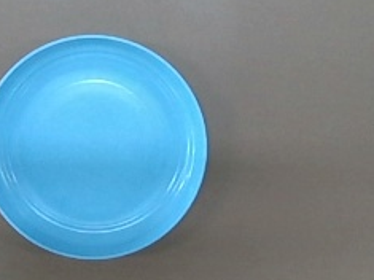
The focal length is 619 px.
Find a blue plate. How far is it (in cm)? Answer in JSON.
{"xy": [93, 148], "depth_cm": 54.9}
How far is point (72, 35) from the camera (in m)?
0.547
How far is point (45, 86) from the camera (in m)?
0.542
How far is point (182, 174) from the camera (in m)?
0.546
